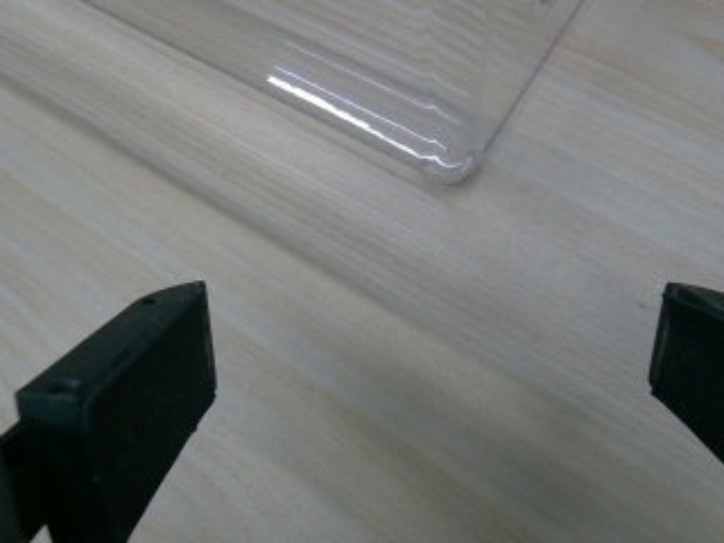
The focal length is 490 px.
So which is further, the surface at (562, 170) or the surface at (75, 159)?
the surface at (75, 159)
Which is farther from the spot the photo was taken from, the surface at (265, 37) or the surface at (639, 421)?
the surface at (265, 37)
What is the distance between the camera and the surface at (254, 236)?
15 centimetres
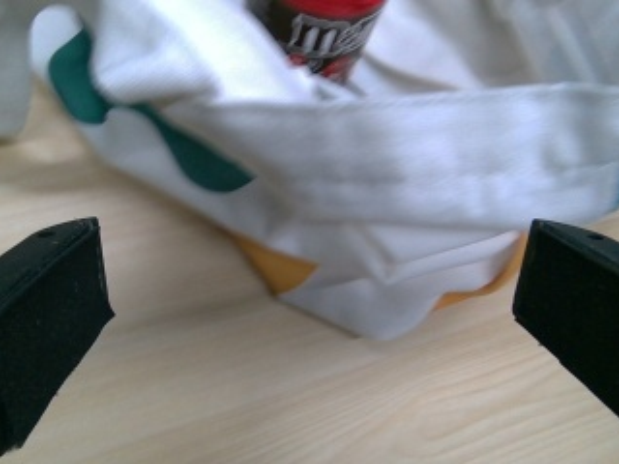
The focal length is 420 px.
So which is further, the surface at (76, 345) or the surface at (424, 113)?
the surface at (424, 113)
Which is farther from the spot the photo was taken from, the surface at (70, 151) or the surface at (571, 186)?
the surface at (70, 151)
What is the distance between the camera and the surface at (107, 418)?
15 centimetres
